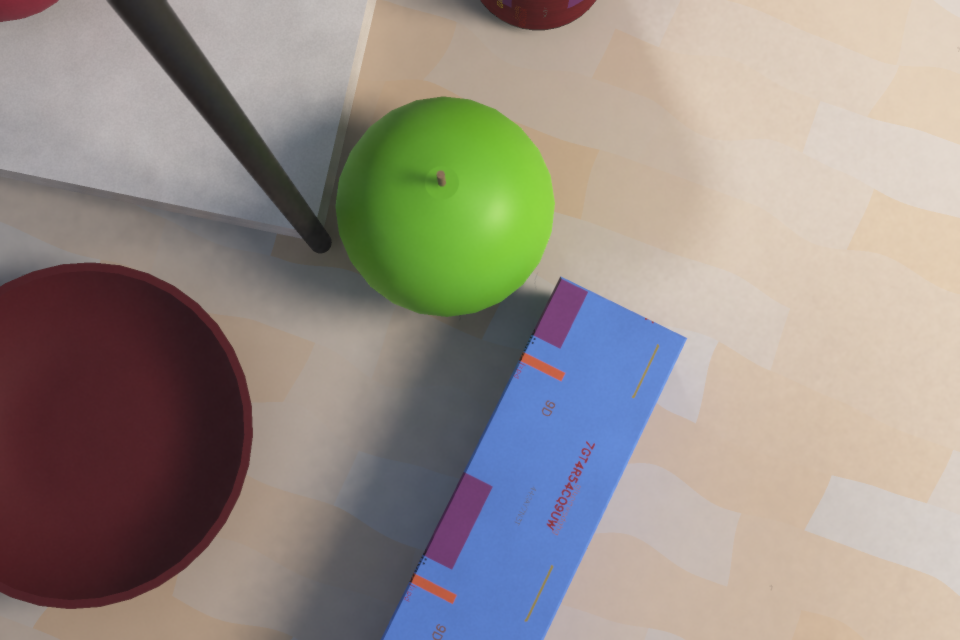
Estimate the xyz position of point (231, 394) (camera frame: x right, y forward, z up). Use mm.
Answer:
(-87, 382, -26)

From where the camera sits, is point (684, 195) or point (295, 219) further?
point (684, 195)

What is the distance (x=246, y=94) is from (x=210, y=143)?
0.022 meters

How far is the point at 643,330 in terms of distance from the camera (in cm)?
36.3

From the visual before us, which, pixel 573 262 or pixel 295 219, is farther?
pixel 573 262

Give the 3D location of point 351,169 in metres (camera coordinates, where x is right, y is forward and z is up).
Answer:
(-0.042, 0.354, 0.049)

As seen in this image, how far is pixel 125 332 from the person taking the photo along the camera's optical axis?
0.397 metres

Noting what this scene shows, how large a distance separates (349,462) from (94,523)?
93 millimetres

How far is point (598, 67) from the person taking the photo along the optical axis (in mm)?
415

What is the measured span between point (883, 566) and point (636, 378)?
12.0 centimetres

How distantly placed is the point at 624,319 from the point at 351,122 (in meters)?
0.132

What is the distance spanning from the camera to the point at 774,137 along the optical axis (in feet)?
1.350

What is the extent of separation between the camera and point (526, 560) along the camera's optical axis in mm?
354

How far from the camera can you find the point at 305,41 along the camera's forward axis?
0.399 metres

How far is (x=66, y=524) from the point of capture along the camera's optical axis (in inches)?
15.32

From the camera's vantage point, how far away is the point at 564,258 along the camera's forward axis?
40.6 cm

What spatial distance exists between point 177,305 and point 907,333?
26.5 centimetres

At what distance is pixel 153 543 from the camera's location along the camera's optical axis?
1.255ft

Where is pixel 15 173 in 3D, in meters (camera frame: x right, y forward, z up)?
(-0.169, 0.396, 0.053)
